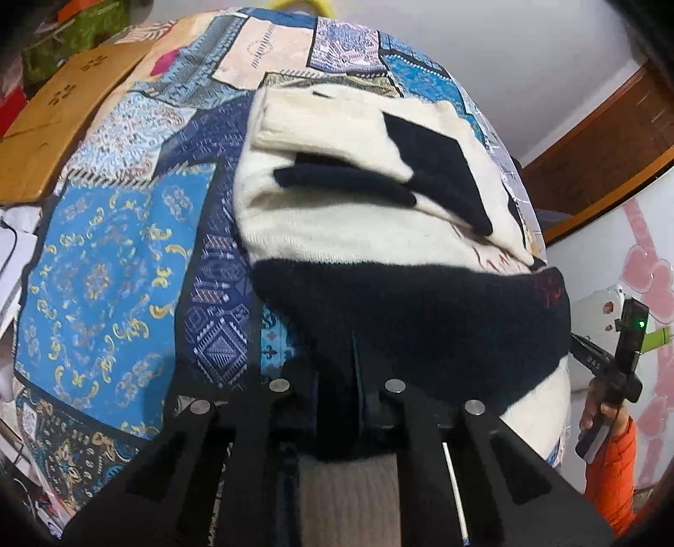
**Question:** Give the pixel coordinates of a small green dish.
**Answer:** I don't see the small green dish anywhere in the frame.

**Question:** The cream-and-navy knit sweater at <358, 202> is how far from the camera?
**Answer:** It's roughly 7.0 in from the lens.

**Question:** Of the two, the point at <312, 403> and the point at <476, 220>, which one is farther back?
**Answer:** The point at <476, 220> is the farther one.

